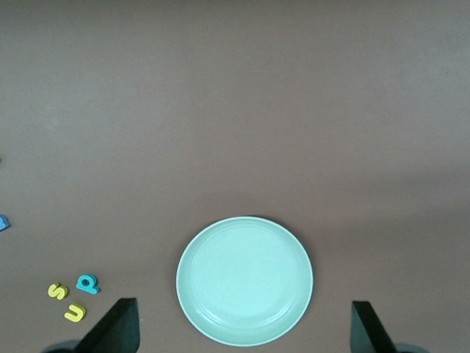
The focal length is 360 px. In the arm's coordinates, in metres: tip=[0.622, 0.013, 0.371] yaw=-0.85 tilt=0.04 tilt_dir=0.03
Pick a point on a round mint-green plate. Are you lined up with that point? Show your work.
Round mint-green plate: pixel (245, 274)
Where the gripper would land: (256, 195)
Offset right in the picture: about -0.017 m
Offset up in the picture: about -0.118 m
Picture right, in the arm's axes = (cos(yaw), sin(yaw)) = (cos(-0.85), sin(-0.85)) = (0.660, -0.751)
Picture up, in the arm's axes = (-sin(yaw), cos(yaw)) = (0.751, 0.660)
Move = offset right * picture right + offset up * picture up = -0.017 * (0.660, -0.751) + (-0.118) * (0.751, 0.660) = (-0.100, -0.065) m
Target = tip + move = (0.622, 0.013) + (-0.100, -0.065) = (0.522, -0.052) m
Distance to move = sqrt((-0.100)^2 + (-0.065)^2) = 0.119 m
Lined up (within 0.02 m)? 0.119 >= 0.02, so no
